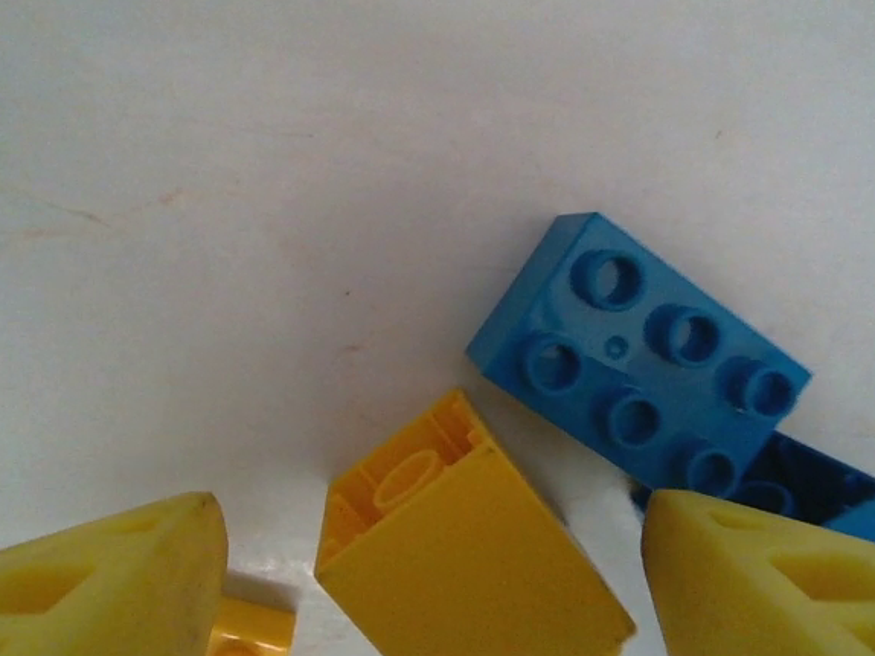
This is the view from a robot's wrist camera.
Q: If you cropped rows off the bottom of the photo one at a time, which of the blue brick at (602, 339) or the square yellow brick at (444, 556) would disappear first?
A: the square yellow brick
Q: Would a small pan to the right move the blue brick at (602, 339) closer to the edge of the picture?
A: no
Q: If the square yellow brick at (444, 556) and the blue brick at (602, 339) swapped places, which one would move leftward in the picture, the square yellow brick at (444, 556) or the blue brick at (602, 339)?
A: the blue brick
